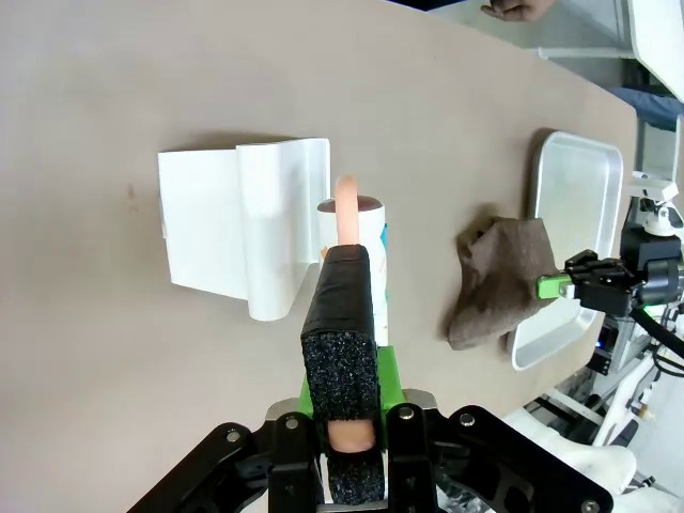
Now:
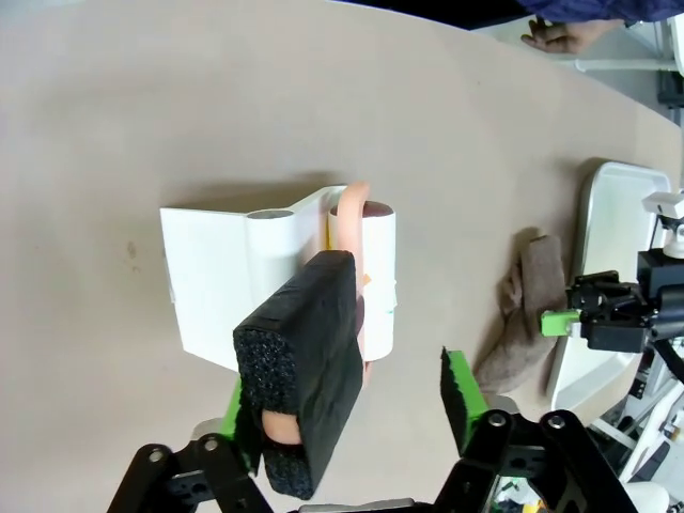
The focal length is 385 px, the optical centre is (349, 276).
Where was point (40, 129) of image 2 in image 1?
[54, 85]
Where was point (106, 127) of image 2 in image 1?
[114, 84]
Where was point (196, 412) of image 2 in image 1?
[181, 346]
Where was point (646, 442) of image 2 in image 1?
[613, 419]
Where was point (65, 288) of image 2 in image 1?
[68, 226]
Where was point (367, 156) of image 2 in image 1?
[335, 115]
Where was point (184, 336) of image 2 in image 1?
[173, 268]
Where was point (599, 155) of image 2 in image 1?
[548, 126]
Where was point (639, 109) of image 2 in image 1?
[591, 88]
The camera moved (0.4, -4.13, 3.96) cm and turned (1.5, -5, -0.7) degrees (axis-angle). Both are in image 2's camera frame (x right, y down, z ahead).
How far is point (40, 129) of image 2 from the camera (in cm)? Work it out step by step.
Match in image 1: (54, 85)
Lens distortion: too large to triangulate
Depth by eye ≈ 17.4 cm
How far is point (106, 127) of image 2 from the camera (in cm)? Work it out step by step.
Match in image 1: (114, 84)
Lens distortion: too large to triangulate
Depth by eye ≈ 19.5 cm
